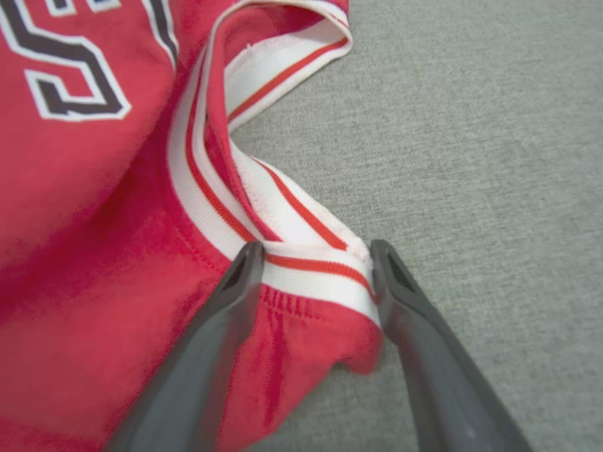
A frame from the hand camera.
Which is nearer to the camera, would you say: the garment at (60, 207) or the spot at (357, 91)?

The garment at (60, 207).

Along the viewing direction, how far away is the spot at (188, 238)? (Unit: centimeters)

10.7 cm.

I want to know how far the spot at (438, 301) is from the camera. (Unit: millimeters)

89 mm.

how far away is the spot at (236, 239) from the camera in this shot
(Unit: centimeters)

10.4 cm.

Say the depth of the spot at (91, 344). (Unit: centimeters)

8.9 cm.

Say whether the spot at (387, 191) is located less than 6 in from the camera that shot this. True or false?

True.

